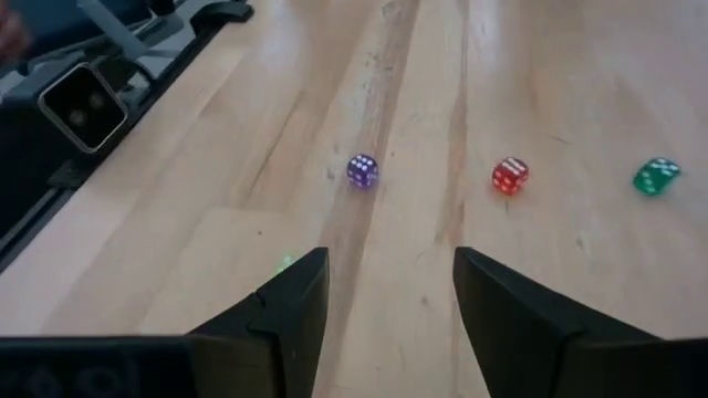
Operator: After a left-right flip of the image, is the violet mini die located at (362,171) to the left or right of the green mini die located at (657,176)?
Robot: right
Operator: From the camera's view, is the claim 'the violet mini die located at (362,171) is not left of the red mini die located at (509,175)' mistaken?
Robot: yes
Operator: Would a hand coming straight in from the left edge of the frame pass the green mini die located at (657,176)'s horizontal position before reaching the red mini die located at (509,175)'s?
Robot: no
